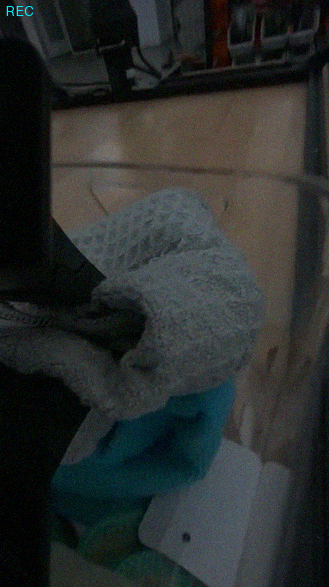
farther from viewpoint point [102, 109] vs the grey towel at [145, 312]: Point [102, 109]
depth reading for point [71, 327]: 8 cm
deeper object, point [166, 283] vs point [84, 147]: Point [84, 147]
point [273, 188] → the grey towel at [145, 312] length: 28 cm
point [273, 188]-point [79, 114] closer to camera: Point [273, 188]
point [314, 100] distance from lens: 43 cm
